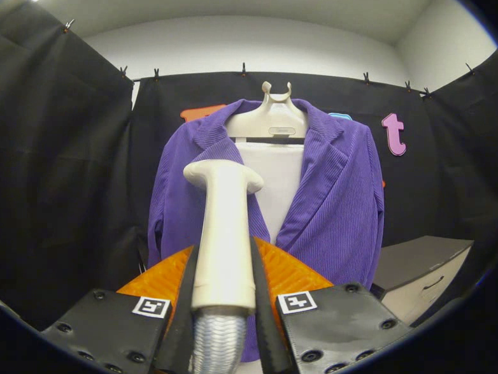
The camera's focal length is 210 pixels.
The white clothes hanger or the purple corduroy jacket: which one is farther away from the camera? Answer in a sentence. Ranking the white clothes hanger and the purple corduroy jacket by depth, the farther comes out as the white clothes hanger.
